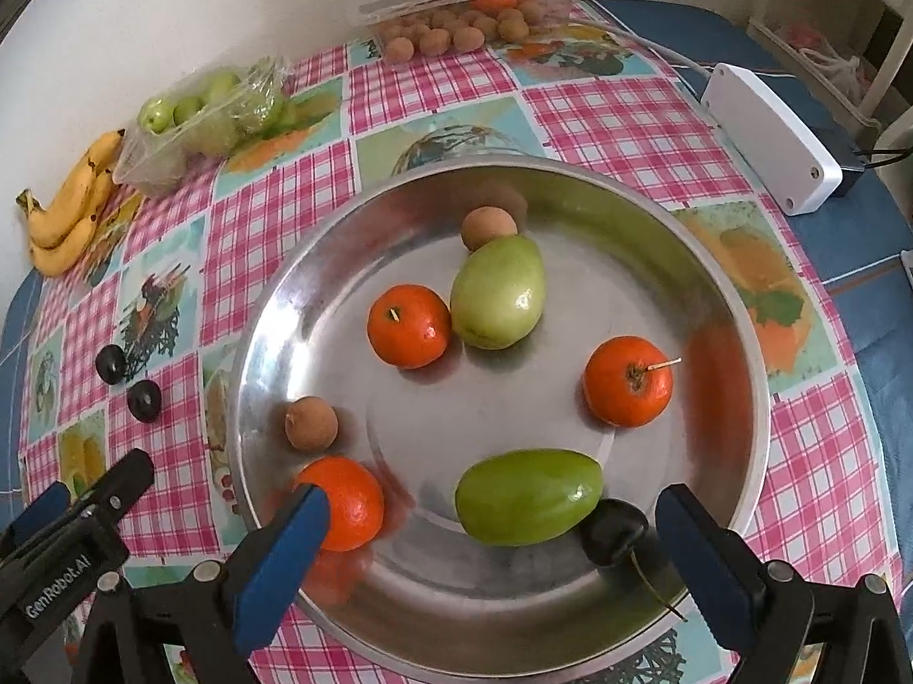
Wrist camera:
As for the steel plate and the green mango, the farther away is the steel plate.
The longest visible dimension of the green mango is 55 mm.
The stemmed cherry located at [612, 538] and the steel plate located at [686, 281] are 116 mm apart.
